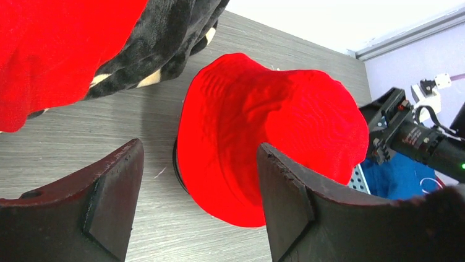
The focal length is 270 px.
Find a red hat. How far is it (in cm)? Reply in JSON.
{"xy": [252, 105], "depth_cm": 26.8}
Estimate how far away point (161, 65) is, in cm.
28.4
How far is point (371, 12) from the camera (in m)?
0.633
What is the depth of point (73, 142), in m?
0.346
